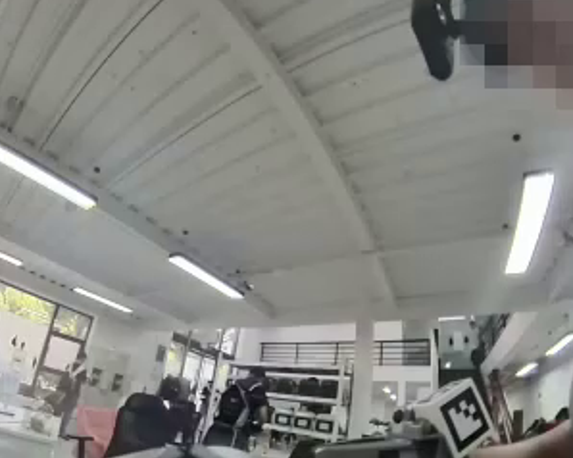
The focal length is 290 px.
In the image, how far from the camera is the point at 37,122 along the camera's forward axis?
1751mm

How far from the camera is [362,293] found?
13.538ft

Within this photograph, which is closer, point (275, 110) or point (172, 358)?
point (275, 110)

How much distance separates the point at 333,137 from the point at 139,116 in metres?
1.344

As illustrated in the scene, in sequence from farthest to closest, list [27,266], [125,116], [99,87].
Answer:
[27,266]
[125,116]
[99,87]

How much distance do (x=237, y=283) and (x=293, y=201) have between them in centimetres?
172.0

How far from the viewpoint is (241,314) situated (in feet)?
14.868

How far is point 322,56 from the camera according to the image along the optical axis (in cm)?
165.4

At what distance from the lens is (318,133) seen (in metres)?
1.907

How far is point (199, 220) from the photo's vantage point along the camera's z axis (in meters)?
2.941

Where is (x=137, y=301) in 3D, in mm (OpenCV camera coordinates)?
(-2282, 1075, 3987)

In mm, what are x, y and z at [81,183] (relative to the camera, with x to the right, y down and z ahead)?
(-1856, -534, 2312)

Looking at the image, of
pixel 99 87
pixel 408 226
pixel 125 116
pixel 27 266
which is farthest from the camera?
pixel 27 266

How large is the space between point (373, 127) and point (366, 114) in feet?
0.388

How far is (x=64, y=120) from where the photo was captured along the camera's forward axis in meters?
1.799

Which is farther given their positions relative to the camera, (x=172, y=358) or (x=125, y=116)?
(x=172, y=358)

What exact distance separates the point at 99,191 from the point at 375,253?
2.731 m

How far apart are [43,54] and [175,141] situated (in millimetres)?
1106

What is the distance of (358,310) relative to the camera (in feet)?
14.107

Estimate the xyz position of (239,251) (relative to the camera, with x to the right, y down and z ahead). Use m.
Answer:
(-0.541, 0.251, 3.425)

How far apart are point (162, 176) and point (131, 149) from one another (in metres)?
0.367

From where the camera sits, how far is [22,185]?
2.291m
